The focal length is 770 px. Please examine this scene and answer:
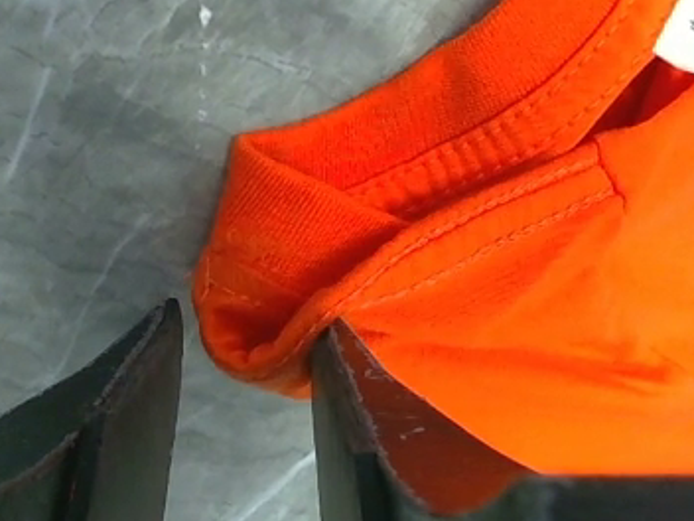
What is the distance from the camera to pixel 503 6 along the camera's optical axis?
15.0cm

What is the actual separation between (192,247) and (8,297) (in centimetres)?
3.5

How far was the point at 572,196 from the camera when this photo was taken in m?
0.174

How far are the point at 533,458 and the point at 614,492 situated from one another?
0.607ft

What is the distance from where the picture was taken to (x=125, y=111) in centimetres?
12.8

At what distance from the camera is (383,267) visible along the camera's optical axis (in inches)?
6.07

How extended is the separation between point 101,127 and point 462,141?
7.0 centimetres

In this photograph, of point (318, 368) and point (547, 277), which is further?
point (547, 277)

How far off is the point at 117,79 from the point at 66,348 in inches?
2.08

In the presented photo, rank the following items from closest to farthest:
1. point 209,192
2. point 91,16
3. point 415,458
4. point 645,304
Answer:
point 415,458, point 91,16, point 209,192, point 645,304

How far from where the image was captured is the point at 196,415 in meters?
0.166

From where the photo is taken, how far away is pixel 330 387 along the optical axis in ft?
0.359

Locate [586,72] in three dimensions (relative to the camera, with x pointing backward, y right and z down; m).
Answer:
(-0.155, 0.047, -0.037)

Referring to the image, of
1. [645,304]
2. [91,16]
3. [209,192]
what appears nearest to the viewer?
[91,16]

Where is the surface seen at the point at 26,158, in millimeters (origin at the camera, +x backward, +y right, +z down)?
(-124, -54, -17)

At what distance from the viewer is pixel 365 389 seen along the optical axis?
0.337 feet

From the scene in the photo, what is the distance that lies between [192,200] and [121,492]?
60mm

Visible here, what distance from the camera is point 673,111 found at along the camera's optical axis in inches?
7.14

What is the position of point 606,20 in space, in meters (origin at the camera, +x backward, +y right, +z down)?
(-0.153, 0.050, -0.047)

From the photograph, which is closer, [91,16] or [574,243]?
[91,16]

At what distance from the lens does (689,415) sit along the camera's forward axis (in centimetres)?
23.1

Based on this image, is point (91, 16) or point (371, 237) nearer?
point (91, 16)
